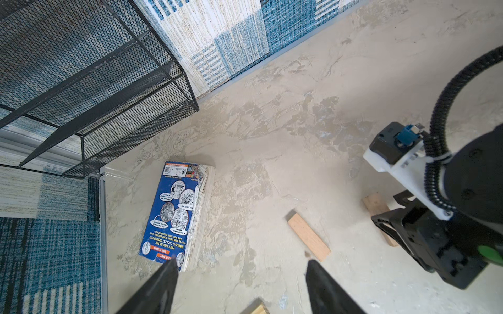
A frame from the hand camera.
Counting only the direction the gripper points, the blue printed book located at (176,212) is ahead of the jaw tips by 219 millimeters.
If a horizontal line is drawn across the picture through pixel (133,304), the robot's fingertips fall above it.
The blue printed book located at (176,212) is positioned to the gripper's left.
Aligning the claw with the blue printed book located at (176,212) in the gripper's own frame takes 133 millimeters to the left and 186 millimeters down.
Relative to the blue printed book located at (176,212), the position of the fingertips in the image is lower.
